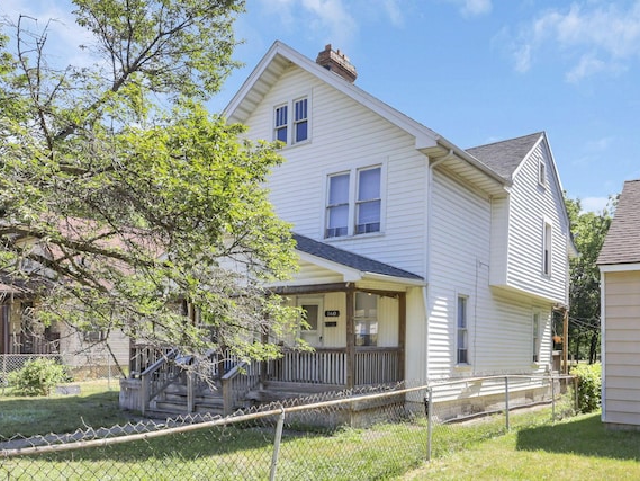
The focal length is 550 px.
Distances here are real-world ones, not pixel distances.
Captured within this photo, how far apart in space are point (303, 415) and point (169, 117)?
667 centimetres

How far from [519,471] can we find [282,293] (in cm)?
687

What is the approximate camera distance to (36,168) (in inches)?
211

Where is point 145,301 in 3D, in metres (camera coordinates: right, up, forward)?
(-2.03, -0.71, 6.40)

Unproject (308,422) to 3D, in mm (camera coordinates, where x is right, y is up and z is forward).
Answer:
(-224, -3623, 10960)

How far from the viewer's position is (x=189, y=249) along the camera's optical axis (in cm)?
637

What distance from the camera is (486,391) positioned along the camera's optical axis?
14349 mm

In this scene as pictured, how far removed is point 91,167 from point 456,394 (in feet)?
32.2

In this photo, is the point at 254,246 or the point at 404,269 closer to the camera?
the point at 254,246

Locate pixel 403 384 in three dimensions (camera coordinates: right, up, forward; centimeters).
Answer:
(179, -309, 1184)

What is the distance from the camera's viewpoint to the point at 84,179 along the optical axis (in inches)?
235

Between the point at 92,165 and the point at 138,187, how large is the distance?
0.69 metres

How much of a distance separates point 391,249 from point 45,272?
7.23m

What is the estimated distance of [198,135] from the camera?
6.01 meters

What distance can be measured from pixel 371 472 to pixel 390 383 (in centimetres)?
517

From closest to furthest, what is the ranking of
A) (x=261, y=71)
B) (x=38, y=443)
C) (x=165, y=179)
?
(x=165, y=179) → (x=38, y=443) → (x=261, y=71)

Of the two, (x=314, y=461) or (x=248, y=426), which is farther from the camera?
(x=248, y=426)

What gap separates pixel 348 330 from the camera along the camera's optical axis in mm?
10877

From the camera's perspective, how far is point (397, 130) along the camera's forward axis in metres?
12.8

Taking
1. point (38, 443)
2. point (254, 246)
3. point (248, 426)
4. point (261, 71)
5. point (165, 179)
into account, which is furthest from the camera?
point (261, 71)

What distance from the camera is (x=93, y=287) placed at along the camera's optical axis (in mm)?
6816

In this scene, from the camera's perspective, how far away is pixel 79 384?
1855 cm

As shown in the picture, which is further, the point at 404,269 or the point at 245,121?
the point at 245,121
